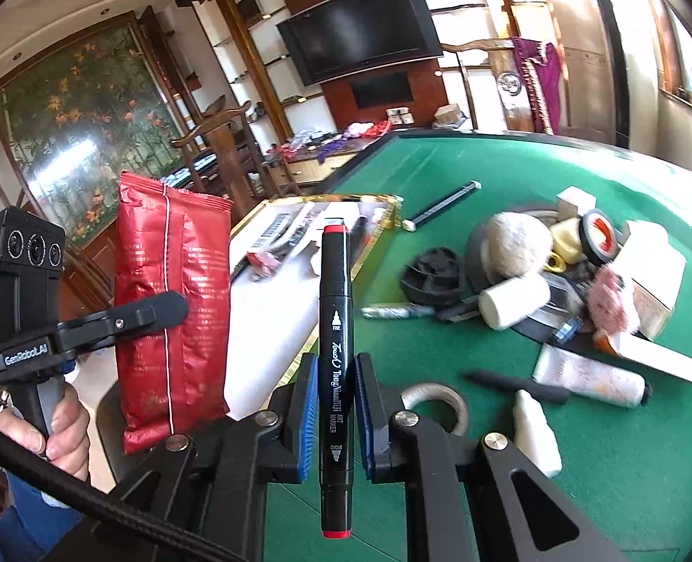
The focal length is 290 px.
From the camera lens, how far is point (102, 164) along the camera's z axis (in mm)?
1891

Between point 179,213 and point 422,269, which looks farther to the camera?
point 422,269

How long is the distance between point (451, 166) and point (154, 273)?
493 millimetres

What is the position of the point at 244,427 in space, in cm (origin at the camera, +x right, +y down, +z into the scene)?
(-2.7, 4.0, 6.9)

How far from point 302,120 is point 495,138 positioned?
7.978ft

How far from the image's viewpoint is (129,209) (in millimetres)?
127

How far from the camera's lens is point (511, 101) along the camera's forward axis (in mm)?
833

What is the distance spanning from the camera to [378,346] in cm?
25.2

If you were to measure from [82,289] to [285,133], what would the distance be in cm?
241.1

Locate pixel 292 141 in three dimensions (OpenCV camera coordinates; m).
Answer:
(-0.477, -1.285, 2.455)

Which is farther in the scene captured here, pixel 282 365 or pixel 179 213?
pixel 282 365

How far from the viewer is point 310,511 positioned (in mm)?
157

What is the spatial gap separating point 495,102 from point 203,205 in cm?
220.0

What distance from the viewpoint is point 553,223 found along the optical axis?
291 mm

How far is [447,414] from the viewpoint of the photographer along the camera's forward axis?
18.6cm

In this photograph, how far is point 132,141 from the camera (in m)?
2.084

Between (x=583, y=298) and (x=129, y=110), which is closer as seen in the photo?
(x=583, y=298)
